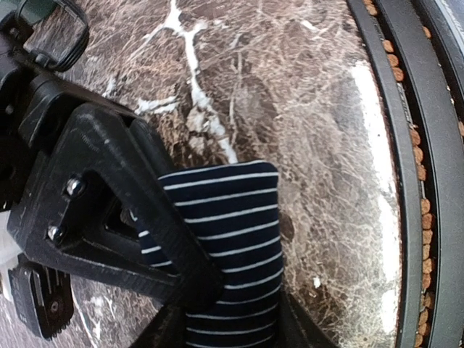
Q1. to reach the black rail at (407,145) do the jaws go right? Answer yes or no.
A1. yes

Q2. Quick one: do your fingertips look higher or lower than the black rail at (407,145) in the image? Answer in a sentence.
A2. The fingertips are lower in the image.

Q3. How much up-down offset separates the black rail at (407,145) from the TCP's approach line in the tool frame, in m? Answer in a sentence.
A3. Shift 0.062 meters up to line up.

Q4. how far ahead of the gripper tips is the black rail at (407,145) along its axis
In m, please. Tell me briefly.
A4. 0.029 meters ahead.

